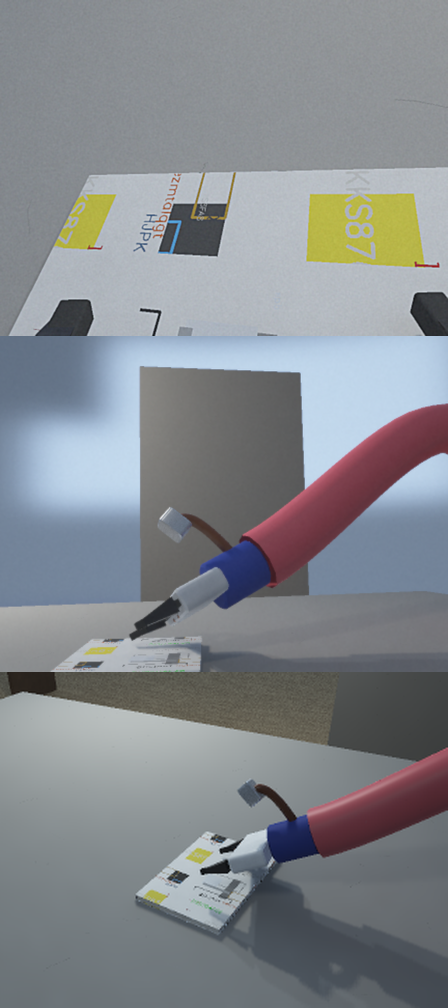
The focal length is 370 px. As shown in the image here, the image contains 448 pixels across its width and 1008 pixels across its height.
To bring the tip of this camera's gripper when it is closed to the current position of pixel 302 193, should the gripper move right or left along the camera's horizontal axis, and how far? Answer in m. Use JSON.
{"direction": "right", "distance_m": 0.026}

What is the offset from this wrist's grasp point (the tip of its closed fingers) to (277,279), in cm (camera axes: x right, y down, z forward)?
(1.2, 0.1, 3.0)

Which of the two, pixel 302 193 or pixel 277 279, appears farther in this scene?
pixel 302 193

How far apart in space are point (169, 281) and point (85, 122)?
15.9 centimetres

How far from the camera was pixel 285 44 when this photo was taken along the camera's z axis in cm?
26.7

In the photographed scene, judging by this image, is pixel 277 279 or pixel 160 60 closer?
pixel 277 279

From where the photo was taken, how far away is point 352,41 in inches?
9.79

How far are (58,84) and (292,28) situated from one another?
19.9 centimetres

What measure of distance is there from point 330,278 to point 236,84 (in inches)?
5.96

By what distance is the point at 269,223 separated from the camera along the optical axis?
0.164 meters

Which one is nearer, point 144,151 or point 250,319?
point 250,319

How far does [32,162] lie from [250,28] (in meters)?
0.189

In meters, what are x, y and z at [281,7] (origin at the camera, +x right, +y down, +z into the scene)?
(0.047, -0.129, 0.301)

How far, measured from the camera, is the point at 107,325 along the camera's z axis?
0.153 metres

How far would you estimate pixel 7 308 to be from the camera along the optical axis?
0.610ft

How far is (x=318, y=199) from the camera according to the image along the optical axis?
0.542 feet

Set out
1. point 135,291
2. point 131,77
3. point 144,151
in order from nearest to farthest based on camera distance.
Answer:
point 135,291 → point 144,151 → point 131,77

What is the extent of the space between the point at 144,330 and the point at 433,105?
178 mm

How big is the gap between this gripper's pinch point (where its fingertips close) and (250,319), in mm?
27

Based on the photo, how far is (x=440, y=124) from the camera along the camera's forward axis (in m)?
0.187

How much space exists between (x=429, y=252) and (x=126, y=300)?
4.78 inches

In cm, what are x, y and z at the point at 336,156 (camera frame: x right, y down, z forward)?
(5.8, -0.6, 19.2)

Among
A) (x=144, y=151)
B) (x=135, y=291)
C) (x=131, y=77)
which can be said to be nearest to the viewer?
(x=135, y=291)

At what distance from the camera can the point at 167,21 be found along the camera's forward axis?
0.339m

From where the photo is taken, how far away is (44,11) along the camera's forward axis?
438mm

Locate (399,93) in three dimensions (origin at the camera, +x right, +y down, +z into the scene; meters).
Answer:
(0.097, -0.041, 0.208)
